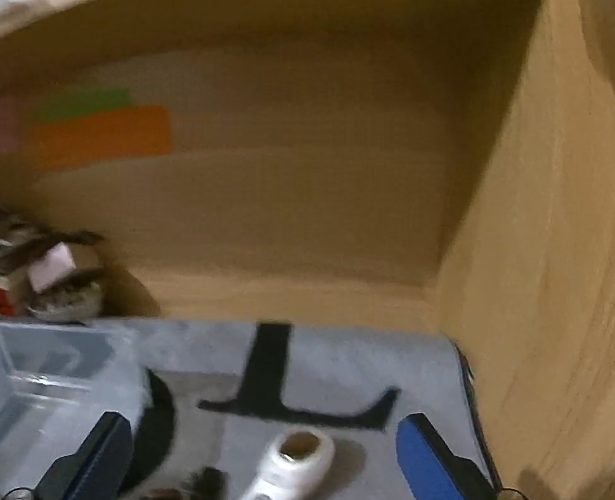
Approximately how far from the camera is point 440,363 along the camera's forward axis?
0.333 m

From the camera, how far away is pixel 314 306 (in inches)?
19.01

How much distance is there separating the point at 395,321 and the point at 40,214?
1.640 feet

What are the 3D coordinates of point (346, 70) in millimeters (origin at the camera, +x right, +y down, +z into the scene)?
(46, -196, 394)

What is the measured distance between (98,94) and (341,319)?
16.29 inches

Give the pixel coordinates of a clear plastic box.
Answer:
[19,406]

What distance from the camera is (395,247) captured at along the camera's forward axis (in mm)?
454

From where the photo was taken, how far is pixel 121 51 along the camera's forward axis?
0.361 m

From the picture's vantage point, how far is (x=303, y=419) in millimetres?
300

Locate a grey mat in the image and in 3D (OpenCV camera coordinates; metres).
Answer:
[336,368], at (0.029, 0.111, 0.360)

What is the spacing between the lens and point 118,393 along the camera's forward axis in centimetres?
29.9

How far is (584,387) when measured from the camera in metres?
0.160

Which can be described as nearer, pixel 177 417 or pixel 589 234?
pixel 589 234

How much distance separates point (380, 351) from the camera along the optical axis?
36.9cm

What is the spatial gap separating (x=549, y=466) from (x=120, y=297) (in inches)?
20.10

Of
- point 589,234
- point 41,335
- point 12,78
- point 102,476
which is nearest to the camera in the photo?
point 102,476

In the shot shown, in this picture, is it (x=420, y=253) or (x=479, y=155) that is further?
(x=420, y=253)

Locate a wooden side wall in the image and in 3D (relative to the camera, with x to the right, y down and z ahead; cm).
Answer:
(590,279), at (15.1, 0.8, 16.8)

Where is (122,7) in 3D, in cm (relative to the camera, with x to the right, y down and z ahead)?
(-12.4, -18.4, 22.3)

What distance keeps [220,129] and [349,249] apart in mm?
201
